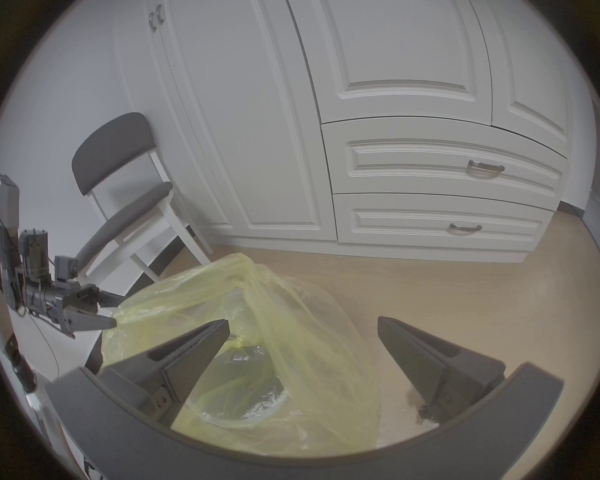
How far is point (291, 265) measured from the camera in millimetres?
631

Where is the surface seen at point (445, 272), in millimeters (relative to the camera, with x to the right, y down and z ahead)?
(492, 108, 425)

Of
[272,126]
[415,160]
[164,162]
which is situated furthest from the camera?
[164,162]

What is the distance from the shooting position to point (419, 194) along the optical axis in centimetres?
34.2

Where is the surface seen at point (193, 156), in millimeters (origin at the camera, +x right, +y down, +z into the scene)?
(-383, -304, 476)

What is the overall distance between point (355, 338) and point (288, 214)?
1.393ft

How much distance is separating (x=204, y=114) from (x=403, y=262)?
31.51 inches

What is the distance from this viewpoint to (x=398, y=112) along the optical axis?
0.24 meters

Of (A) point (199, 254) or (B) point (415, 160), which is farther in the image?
(A) point (199, 254)

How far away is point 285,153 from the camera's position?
39.1 centimetres

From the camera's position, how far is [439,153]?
25.9cm

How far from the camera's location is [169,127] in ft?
1.33

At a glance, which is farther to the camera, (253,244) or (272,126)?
(253,244)

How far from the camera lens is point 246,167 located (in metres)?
0.46

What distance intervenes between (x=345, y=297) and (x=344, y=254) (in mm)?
175

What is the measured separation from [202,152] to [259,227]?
343 mm

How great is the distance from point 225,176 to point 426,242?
0.69 m

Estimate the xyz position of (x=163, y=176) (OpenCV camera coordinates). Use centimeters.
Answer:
(-56.7, -26.9, 52.2)

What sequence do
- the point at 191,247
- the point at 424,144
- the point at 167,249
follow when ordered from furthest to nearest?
the point at 167,249 > the point at 191,247 > the point at 424,144

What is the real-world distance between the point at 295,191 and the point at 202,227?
0.59m

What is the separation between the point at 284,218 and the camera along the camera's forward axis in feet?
1.82

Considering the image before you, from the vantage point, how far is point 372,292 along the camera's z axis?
462 mm

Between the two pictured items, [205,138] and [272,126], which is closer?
[272,126]
